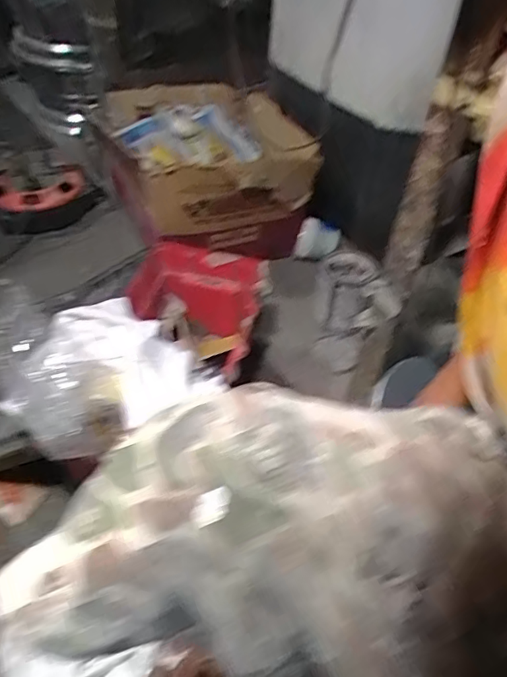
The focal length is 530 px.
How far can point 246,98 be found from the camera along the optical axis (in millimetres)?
1284

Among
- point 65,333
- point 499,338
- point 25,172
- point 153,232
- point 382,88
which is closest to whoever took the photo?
point 499,338

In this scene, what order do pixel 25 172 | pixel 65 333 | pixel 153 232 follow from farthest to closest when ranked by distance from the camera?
pixel 25 172, pixel 153 232, pixel 65 333

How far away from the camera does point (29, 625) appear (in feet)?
0.758

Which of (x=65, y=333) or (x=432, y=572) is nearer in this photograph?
(x=432, y=572)

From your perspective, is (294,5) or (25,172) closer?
(294,5)

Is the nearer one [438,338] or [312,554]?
[312,554]

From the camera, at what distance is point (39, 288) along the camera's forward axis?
3.388ft

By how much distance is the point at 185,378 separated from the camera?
2.284 feet

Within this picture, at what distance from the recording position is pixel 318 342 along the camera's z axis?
1.008 metres

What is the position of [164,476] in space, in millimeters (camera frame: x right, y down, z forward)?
(-38, 58, 224)

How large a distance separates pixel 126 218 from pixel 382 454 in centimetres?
110.4

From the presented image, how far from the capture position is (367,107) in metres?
0.886

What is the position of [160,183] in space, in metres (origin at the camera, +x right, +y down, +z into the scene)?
(-0.164, -0.273, 0.930)

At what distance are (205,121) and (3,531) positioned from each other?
3.008 ft

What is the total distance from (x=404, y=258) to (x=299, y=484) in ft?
1.509

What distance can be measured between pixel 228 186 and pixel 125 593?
0.836 m

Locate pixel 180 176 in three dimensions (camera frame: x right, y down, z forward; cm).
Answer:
(-12.8, -28.4, 92.7)

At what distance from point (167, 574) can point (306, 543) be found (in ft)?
0.194

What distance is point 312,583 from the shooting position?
22.8 centimetres

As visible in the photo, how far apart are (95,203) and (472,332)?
3.419 ft

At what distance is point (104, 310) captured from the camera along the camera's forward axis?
0.763 m

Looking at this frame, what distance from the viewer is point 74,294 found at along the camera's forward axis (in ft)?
3.344
